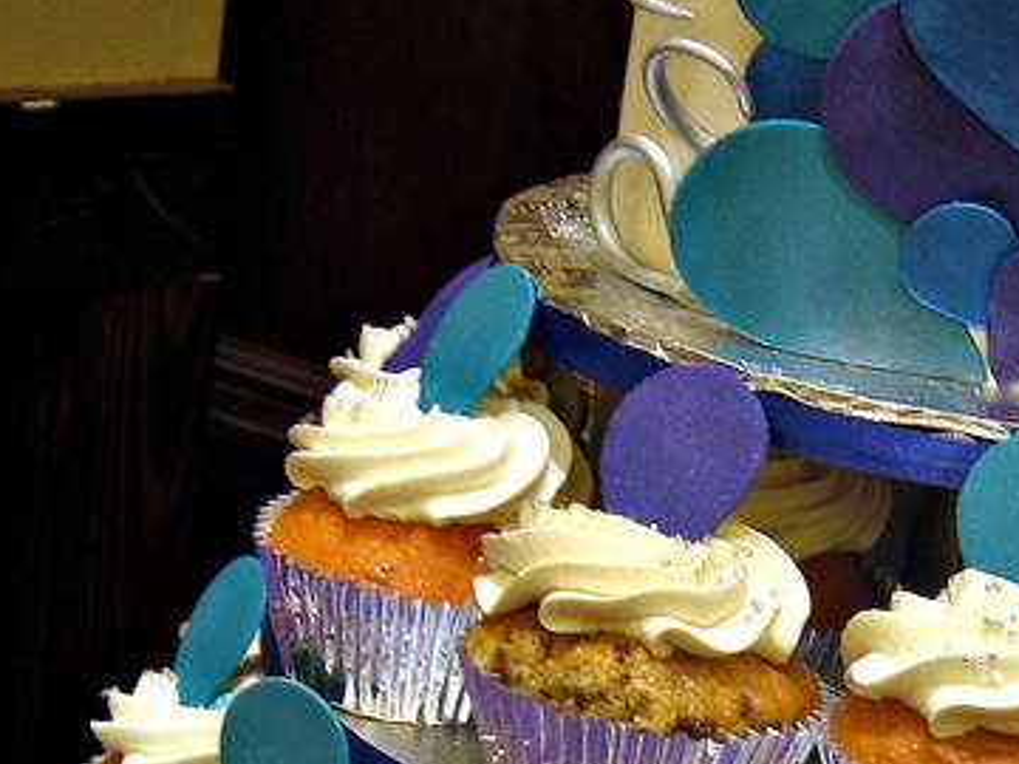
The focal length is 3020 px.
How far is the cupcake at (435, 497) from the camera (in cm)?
61.8
